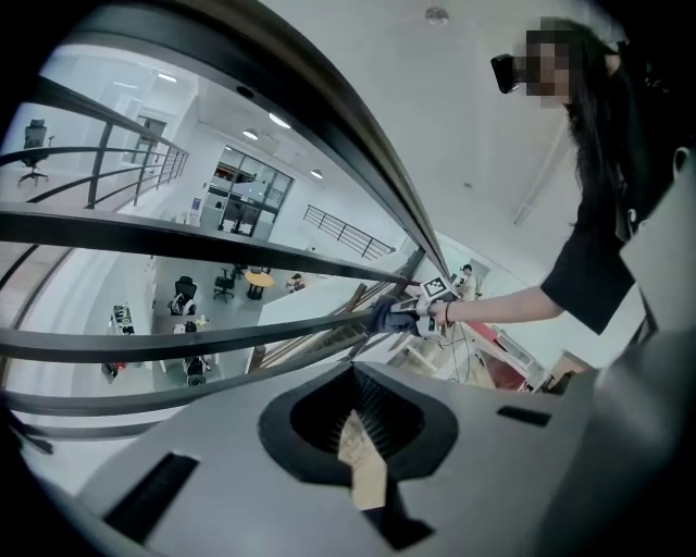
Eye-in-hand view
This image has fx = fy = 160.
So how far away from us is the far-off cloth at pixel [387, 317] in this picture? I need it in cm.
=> About 53.0 cm.
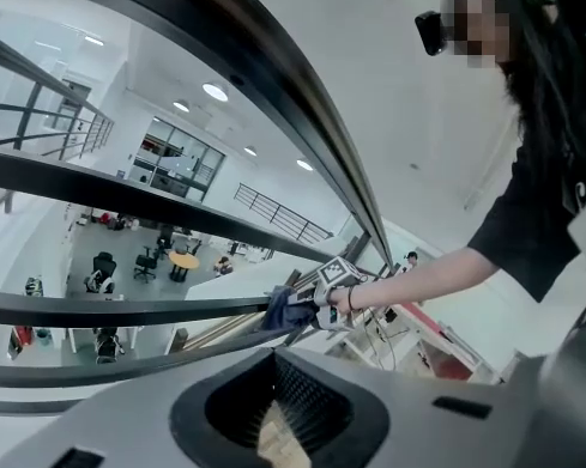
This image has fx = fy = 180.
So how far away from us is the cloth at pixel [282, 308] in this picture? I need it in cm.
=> About 48.3 cm.
